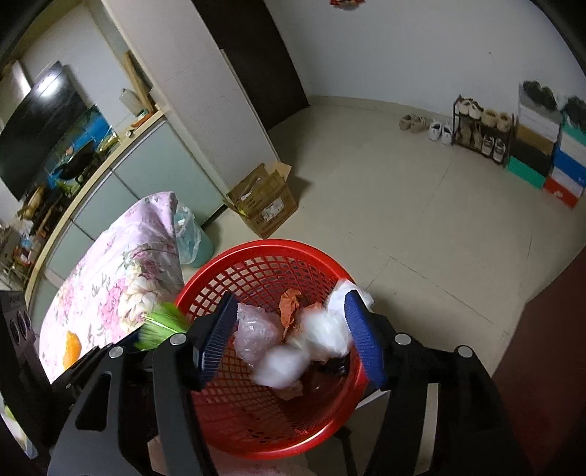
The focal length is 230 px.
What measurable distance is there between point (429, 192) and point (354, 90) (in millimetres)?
1262

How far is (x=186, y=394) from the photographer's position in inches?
1.96

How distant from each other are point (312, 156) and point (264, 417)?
58.77 inches

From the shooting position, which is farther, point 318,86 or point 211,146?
point 318,86

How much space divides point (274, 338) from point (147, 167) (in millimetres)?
1143

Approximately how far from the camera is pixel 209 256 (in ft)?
3.934

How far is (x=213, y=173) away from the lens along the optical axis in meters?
1.045

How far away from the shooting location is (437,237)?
0.823m

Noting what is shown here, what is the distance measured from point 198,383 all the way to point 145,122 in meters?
1.222

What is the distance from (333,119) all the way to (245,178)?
43.60 inches

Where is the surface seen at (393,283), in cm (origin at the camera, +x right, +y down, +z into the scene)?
(39.8, 16.7, 80.0)

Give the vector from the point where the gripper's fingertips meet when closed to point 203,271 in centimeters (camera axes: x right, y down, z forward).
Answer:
(-9.7, -0.3, 10.3)

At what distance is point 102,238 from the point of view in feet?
1.310

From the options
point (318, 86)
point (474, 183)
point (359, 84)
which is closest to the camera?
point (474, 183)

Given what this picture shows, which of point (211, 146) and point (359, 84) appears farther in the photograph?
point (359, 84)

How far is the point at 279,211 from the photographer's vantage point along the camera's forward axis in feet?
3.731

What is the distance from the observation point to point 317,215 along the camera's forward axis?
113.9 centimetres

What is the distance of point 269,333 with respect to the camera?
23.8 cm

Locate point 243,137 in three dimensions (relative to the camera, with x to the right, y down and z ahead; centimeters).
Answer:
(-22.5, -49.2, 98.2)

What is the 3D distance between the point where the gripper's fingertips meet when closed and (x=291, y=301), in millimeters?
137

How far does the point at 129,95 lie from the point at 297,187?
1339 mm

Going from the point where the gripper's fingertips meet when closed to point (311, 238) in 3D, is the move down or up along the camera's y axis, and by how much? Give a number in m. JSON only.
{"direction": "up", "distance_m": 0.046}

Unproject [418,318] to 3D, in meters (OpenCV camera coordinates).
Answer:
(0.461, 0.282, 0.685)

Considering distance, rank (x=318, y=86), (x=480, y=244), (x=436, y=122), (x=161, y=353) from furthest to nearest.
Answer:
(x=318, y=86) → (x=436, y=122) → (x=480, y=244) → (x=161, y=353)

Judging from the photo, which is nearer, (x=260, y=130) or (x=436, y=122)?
(x=260, y=130)

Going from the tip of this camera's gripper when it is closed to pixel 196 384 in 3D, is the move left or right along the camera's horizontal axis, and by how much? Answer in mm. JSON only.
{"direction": "left", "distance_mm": 34}

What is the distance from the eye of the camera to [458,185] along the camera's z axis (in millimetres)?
914
